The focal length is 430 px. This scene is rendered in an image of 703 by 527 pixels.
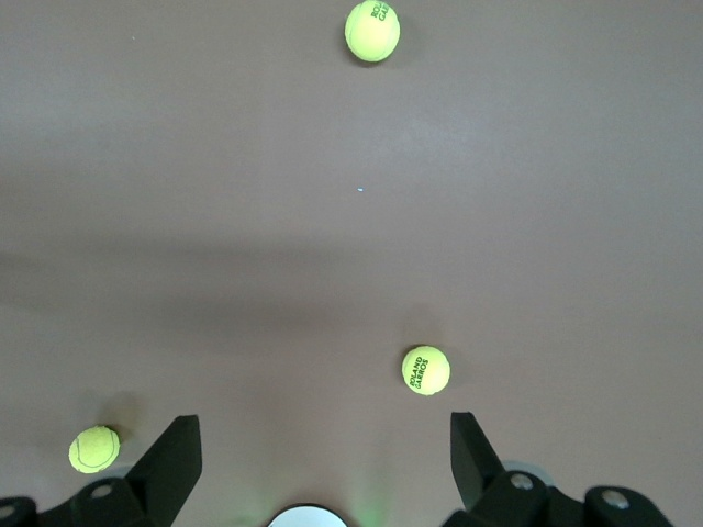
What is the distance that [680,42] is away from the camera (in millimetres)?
556

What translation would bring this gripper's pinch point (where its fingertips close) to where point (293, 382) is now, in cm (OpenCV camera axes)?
(-8.2, 12.1, 49.1)

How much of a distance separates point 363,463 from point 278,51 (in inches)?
24.72

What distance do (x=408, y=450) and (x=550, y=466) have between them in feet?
0.761

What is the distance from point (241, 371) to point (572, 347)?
50.6 centimetres

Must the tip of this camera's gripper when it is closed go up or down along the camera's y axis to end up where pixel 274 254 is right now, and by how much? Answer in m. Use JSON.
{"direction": "up", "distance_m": 0.076}

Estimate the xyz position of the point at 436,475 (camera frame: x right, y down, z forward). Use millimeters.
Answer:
(134, 341, 683)

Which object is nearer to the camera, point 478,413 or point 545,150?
point 545,150

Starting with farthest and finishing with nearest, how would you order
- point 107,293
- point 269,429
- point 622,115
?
1. point 269,429
2. point 107,293
3. point 622,115

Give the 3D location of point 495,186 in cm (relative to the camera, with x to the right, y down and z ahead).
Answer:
(19.9, -11.1, 59.5)

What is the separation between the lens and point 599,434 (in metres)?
0.665

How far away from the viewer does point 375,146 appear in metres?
0.587

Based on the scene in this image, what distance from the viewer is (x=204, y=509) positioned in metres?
0.701

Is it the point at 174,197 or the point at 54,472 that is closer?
the point at 174,197

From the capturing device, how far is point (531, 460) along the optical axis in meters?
0.676

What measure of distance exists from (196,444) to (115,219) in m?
0.560

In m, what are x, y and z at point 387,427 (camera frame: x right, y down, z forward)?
(0.052, 0.256, 0.668)

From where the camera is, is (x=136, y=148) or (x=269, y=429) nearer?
(x=136, y=148)

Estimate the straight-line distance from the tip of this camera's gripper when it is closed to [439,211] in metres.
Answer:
0.478

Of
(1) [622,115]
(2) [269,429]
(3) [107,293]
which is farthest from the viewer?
(2) [269,429]

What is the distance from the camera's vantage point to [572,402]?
655 mm

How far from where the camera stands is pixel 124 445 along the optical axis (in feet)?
2.228

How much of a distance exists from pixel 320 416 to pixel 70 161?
0.522 meters

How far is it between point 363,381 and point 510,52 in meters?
0.510

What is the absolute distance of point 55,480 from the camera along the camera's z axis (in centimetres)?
69.4

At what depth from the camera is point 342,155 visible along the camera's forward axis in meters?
0.590

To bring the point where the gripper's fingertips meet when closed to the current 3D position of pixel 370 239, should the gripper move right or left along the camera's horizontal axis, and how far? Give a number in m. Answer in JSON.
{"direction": "right", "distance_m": 0.035}
